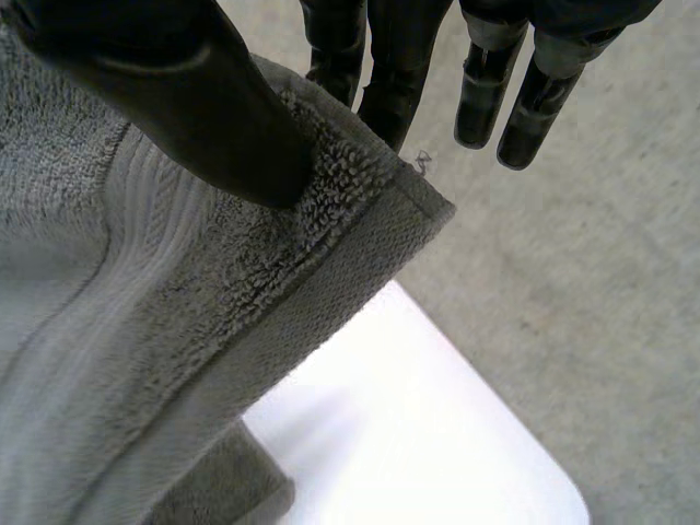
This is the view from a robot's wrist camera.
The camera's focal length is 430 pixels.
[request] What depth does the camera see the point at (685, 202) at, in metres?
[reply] 0.525 metres
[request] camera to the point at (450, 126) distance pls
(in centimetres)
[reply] 65.7 centimetres
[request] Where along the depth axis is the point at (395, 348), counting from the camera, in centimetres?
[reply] 58.0 centimetres
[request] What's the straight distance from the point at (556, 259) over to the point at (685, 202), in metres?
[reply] 0.161 metres
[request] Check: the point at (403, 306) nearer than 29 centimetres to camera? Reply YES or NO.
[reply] NO
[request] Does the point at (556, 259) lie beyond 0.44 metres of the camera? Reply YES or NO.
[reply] YES
